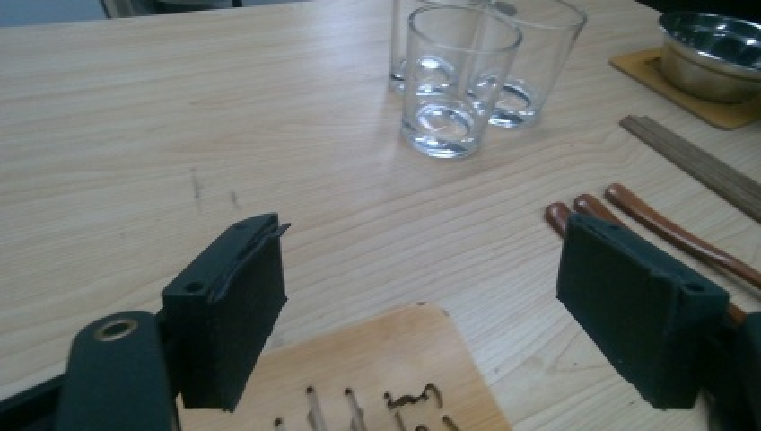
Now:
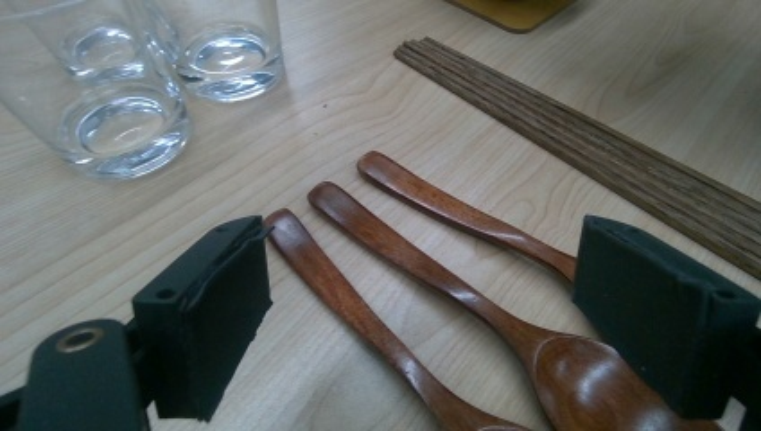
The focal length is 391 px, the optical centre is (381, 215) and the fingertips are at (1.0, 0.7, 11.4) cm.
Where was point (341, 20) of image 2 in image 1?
[575, 89]
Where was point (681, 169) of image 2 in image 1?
out of view
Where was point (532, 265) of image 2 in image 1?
[746, 289]
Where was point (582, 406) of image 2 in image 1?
out of view
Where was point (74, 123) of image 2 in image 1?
[418, 110]
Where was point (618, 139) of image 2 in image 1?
out of view
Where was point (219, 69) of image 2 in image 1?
[496, 103]
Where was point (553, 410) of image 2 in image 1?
out of view
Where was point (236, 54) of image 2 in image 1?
[504, 96]
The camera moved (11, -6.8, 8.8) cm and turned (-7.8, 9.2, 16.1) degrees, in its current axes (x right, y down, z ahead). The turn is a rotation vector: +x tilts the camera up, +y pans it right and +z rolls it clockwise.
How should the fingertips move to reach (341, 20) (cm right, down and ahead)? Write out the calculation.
Same point in image 1: (575, 89)
Lens distortion: small
Corrected for the turn = (575, 89) rotated by (7.8, -9.2, -16.1) degrees = (463, -5)
Shift in x = 463 − 341 = 122 px
Pixels from centre = 463 − 381 = 82 px
Depth = (focal length × move right − pixels from centre × move ahead) / shift = (391 × 11 − 82 × 8.8) / 122 = (4301 − 721.6) / 122 = 3579.4 / 122 = 29.3 cm
Right of the camera = (x − centre x) × depth / focal length = (341 − 381) × 29.3 / 391 = -3.0 cm
Down from the camera = (y − centre y) × depth / focal length = (20 − 215) × 29.3 / 391 = -14.6 cm
From the fingertips = (right, down, depth) − fingertips = (-3.0, -14.6, 29.3) − (1.0, 0.7, 11.4) = (-4.0, -15.3, 17.9) cm
Would the fingertips close on that exact spot? no
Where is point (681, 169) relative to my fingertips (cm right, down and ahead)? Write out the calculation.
Same point in image 1: out of view, so can't triangulate
Depth by eye ≈ 20.9 cm
Right of the camera ≈ 16.2 cm
Down from the camera ≈ -2.5 cm
From the fingertips = (right, down, depth) − fingertips = (16.2, -2.5, 20.9) − (1.0, 0.7, 11.4) = (15.2, -3.2, 9.5) cm
Would the fingertips close on that exact spot? no
